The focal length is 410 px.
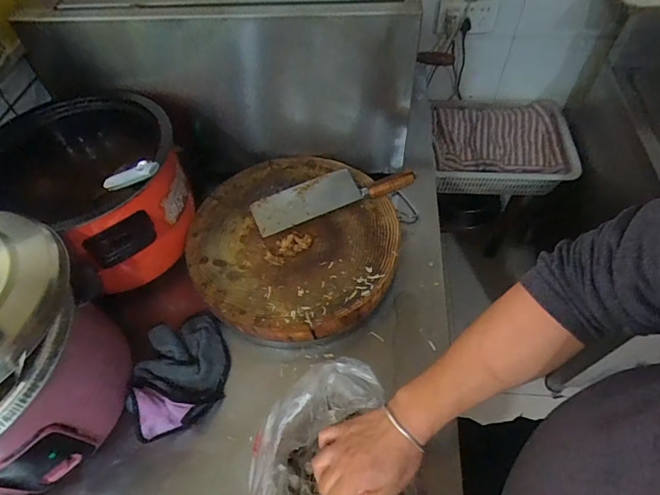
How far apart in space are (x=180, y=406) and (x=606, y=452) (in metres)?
0.527

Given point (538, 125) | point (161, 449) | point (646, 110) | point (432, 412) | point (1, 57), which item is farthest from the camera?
point (538, 125)

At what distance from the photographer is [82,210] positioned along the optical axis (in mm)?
765

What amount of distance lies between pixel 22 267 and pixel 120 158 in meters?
0.319

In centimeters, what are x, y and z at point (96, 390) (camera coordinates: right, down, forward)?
(-33.8, 20.7, 60.1)

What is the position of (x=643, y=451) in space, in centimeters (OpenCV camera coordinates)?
(21.7, 14.1, 28.5)

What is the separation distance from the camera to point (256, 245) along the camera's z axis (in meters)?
0.747

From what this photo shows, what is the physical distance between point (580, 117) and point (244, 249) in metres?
1.073

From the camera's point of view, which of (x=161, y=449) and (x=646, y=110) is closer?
(x=161, y=449)

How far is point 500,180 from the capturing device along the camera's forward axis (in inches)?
47.40

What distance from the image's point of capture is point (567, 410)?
0.399 meters

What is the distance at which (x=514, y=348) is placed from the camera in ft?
1.373

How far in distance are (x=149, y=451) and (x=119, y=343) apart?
0.175 meters

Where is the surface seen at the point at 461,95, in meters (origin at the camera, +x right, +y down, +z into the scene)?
(0.428, -0.494, 1.347)

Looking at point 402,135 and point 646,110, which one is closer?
point 402,135

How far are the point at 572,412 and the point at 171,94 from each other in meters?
0.809

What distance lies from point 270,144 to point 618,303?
70.5cm

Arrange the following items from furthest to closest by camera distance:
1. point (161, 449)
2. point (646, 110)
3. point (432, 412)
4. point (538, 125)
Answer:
point (538, 125), point (646, 110), point (161, 449), point (432, 412)

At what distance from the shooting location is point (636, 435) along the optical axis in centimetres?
29.9

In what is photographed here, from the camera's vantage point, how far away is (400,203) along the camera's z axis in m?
0.867

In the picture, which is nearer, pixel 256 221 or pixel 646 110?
pixel 256 221

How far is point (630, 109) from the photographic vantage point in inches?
43.17

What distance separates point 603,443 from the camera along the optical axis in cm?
32.1
